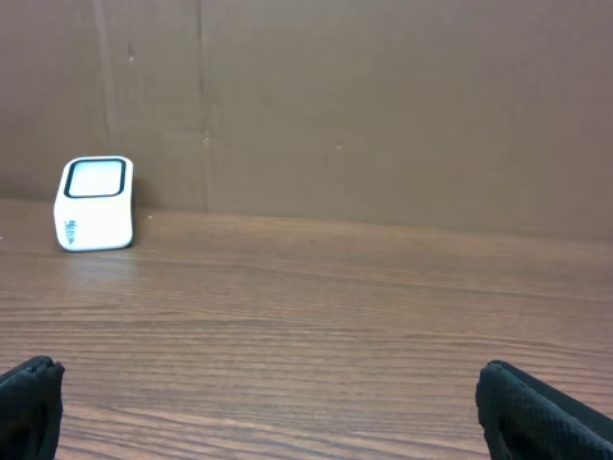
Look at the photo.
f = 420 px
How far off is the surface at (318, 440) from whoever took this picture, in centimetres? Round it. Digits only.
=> 29
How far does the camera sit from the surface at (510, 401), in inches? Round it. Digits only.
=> 3
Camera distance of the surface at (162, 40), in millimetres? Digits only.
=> 538
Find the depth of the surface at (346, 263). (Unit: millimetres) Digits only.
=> 521
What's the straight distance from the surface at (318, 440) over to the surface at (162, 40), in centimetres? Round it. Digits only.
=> 51
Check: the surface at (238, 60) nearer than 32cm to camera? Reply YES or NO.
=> NO
